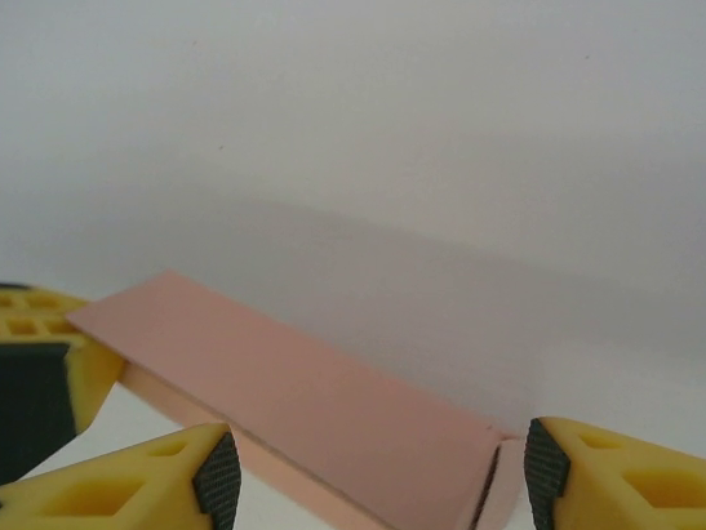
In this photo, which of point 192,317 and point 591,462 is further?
point 192,317

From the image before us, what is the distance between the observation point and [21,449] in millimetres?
157

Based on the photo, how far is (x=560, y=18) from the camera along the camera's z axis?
28.3 centimetres

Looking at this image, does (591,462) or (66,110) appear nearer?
(591,462)

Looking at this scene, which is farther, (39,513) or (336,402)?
(336,402)

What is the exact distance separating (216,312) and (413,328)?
0.373ft

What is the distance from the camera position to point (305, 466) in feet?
0.429

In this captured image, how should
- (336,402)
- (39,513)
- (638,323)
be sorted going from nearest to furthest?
(39,513), (336,402), (638,323)

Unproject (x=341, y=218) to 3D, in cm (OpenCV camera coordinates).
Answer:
(-0.7, -2.8, 30.0)

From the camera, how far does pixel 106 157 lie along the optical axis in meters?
0.400

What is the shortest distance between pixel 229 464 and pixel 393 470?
5.3 centimetres

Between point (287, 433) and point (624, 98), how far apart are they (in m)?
0.238

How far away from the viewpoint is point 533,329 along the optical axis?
0.238m

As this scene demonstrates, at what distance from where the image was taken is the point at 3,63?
0.507 m

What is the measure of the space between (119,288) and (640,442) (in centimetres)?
34.3

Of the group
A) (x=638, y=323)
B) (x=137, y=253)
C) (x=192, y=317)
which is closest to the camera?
(x=192, y=317)

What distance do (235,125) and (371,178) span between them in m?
0.119

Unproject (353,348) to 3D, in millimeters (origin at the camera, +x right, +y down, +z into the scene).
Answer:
(0, 45, 272)

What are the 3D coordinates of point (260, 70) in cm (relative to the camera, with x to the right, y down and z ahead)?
(-6.7, -14.1, 36.5)

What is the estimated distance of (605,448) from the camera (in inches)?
3.01

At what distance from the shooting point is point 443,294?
261mm

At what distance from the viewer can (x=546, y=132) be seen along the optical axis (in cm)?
26.6

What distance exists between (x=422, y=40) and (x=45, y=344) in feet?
0.884
